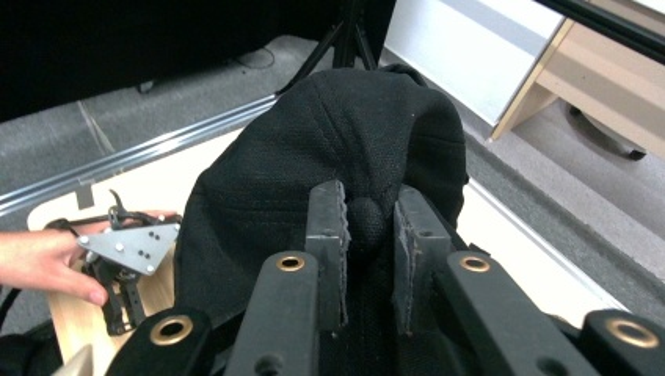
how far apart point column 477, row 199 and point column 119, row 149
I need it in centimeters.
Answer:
131.1
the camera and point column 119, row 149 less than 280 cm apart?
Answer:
Yes.
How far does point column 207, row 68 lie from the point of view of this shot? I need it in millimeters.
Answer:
1670
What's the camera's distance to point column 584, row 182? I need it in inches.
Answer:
57.6
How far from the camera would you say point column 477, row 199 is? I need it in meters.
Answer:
0.571
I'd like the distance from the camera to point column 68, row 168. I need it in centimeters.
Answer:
123.8
